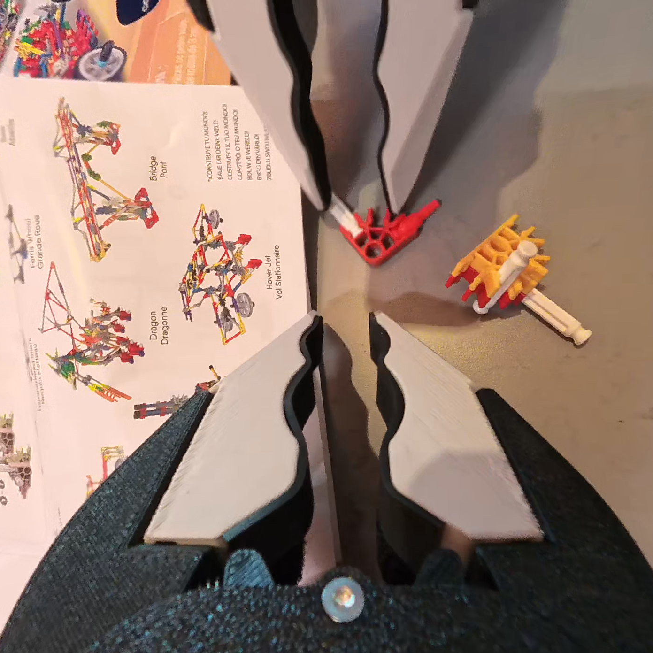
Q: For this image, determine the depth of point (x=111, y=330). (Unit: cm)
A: Maybe 17.1 cm.
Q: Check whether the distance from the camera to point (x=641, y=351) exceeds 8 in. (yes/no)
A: No.
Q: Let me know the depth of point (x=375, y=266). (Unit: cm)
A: 15.9 cm from the camera.
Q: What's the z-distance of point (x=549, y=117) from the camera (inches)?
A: Its depth is about 5.9 in.
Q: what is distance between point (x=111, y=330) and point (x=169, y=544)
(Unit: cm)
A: Looks like 13.2 cm.
